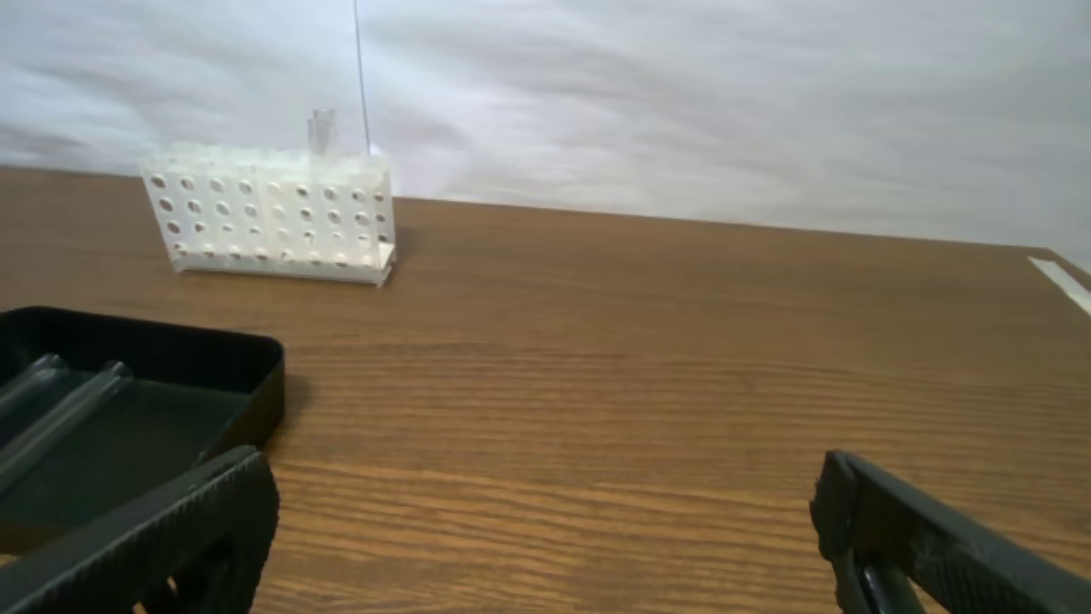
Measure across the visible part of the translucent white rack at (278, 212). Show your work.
True span ≈ 18.7 cm
Edge pixels: (149, 191), (390, 207)
Span in the image = √((390 − 149)² + (207 − 191)²) = 242 px
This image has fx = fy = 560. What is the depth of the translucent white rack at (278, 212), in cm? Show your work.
Depth = focal length × true span ÷ span in the image = 560 × 18.7 ÷ 242 = 43.3 cm
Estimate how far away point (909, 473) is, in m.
0.333
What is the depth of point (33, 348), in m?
0.340
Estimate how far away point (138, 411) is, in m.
0.330
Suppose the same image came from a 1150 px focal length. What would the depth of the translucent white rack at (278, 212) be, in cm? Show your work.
Depth = focal length × true span ÷ span in the image = 1150 × 18.7 ÷ 242 = 88.9 cm
